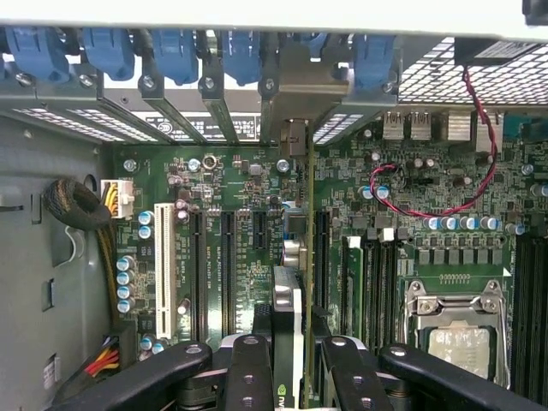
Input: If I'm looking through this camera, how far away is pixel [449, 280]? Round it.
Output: 23 cm
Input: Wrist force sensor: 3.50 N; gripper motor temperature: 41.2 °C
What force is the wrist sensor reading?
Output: The wrist force sensor reads 3.50 N.
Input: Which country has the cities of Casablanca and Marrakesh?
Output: Casablanca and Marrakesh are both in Morocco.
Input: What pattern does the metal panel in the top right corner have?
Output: It has a mesh pattern of many small holes.
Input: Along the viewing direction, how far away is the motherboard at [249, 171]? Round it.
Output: 23 cm
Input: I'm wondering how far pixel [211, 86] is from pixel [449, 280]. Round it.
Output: 21 cm
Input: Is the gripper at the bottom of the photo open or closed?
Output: Closed on a card
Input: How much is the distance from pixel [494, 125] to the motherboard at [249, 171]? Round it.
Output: 15 cm
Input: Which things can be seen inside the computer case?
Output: There is a green circuit board with slots and capacitors, a card held by a black gripper, a processor in its socket, some coloured wires and a row of blue clips.
